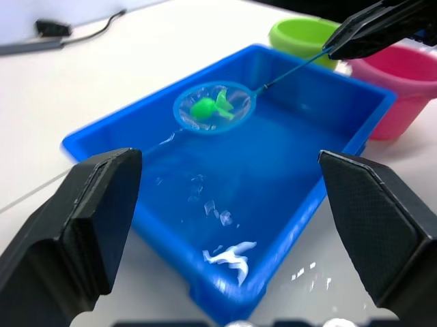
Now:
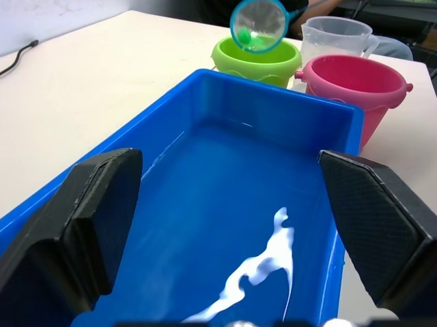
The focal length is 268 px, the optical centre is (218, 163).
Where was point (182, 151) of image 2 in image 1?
hidden
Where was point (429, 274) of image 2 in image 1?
on the gripper
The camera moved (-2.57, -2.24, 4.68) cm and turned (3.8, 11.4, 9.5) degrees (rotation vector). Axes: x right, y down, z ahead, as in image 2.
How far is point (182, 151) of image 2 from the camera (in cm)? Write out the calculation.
In image 1: hidden, so can't triangulate
Depth ≈ 30.6 cm
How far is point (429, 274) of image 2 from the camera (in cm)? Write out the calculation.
In image 1: it moves with the camera, so can't triangulate
Depth ≈ 5.9 cm
